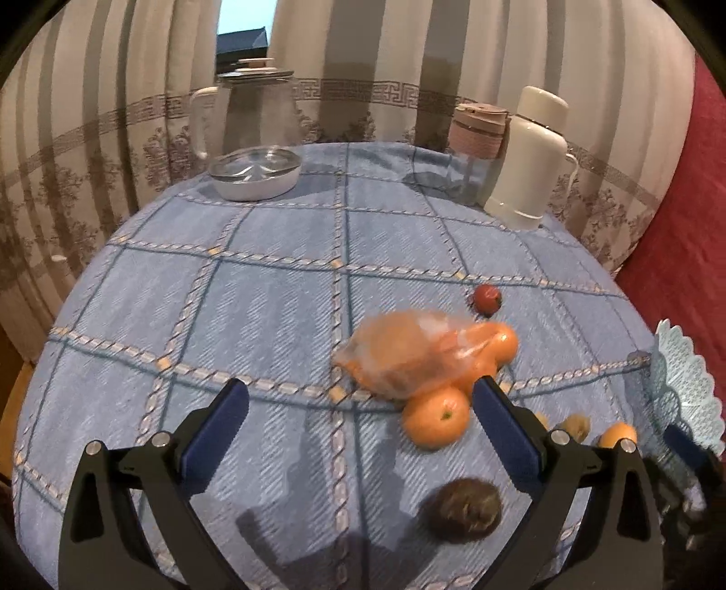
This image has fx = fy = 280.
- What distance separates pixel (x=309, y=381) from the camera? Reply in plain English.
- Pixel (x=309, y=381) sits 0.176 metres from the camera.
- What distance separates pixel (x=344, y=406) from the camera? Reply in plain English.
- Pixel (x=344, y=406) sits 0.166 metres from the camera.
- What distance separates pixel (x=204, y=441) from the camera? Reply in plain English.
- Pixel (x=204, y=441) sits 0.068 metres from the camera.
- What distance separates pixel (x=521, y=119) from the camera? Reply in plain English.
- Pixel (x=521, y=119) sits 0.317 metres from the camera.
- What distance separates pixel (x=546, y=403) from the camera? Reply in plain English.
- Pixel (x=546, y=403) sits 0.175 metres from the camera.
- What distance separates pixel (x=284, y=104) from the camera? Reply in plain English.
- Pixel (x=284, y=104) sits 0.314 metres from the camera.
